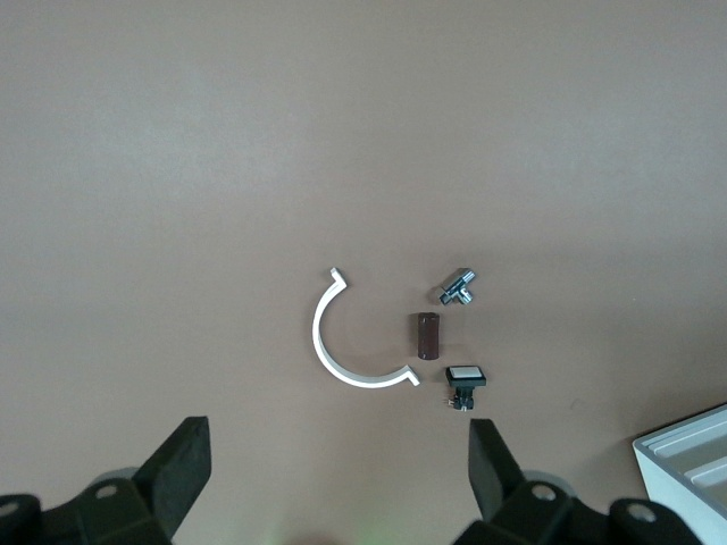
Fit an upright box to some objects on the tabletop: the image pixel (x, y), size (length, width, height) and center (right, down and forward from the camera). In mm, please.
- metal pipe fitting: [454, 287]; [46, 44, 20]; [125, 17, 604] mm
- white curved plastic hook: [406, 372]; [199, 93, 22]; [-17, 97, 612] mm

